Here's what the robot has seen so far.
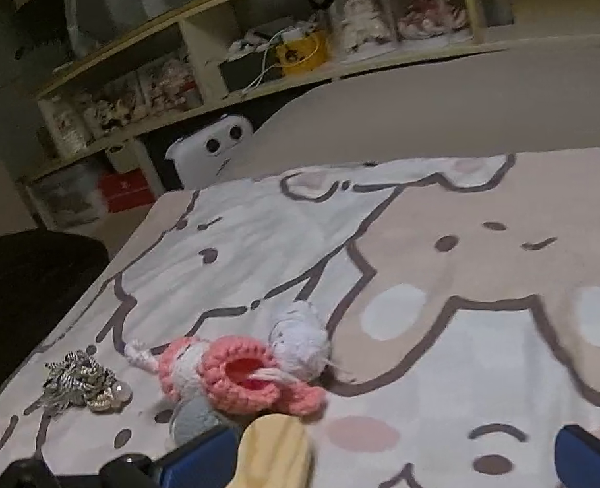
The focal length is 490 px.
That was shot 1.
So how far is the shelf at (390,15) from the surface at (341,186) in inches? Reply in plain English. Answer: Straight-line distance, the shelf at (390,15) to the surface at (341,186): 28.3 inches.
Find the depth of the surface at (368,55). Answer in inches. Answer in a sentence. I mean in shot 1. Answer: The surface at (368,55) has a depth from the camera of 44.7 inches.
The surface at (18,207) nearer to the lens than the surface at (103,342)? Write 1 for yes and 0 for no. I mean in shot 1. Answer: 0
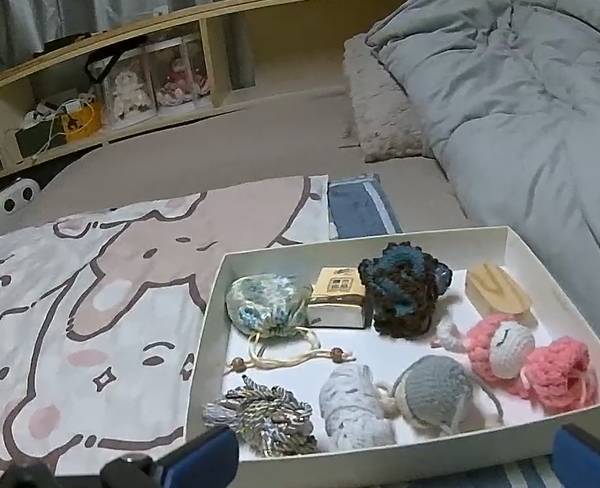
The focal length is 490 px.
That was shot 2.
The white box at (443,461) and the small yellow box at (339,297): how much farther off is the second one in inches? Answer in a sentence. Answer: The additional distance from the camera to the small yellow box at (339,297), beyond the white box at (443,461), is 7.0 inches.
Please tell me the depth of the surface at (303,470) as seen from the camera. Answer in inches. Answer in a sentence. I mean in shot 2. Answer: Along the camera's viewing axis, the surface at (303,470) is 11.4 inches out.
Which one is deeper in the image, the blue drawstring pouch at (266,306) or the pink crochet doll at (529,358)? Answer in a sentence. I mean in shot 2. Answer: Of the pink crochet doll at (529,358) and the blue drawstring pouch at (266,306), the more remote from the camera is the blue drawstring pouch.
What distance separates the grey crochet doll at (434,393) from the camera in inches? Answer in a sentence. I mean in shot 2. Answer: The depth at the grey crochet doll at (434,393) is 12.5 inches.
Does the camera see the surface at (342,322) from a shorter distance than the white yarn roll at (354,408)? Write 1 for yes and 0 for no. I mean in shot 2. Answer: 0
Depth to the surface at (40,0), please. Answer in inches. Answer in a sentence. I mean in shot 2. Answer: Along the camera's viewing axis, the surface at (40,0) is 55.9 inches out.
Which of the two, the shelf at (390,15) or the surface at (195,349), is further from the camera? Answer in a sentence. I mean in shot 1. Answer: Ranking the shelf at (390,15) and the surface at (195,349) by depth, the farther comes out as the shelf at (390,15).
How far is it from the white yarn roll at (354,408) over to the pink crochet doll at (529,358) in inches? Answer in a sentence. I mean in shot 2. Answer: The vector from the white yarn roll at (354,408) to the pink crochet doll at (529,358) has a length of 5.6 inches.
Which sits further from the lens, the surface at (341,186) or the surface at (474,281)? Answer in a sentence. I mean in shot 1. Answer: In terms of distance to the camera, between the surface at (474,281) and the surface at (341,186) the larger belongs to the surface at (341,186).
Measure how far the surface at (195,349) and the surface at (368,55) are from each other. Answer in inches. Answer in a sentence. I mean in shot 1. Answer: Between the surface at (195,349) and the surface at (368,55), the distance is 38.7 inches.
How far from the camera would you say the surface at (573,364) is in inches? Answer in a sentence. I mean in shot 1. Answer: From where the picture was taken, the surface at (573,364) is about 11.1 inches away.
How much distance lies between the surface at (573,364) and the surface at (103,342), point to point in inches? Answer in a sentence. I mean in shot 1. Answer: Measured point to point, the surface at (573,364) and the surface at (103,342) are 17.8 inches apart.
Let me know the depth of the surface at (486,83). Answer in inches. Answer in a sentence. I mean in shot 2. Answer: In camera coordinates, the surface at (486,83) has a depth of 28.7 inches.
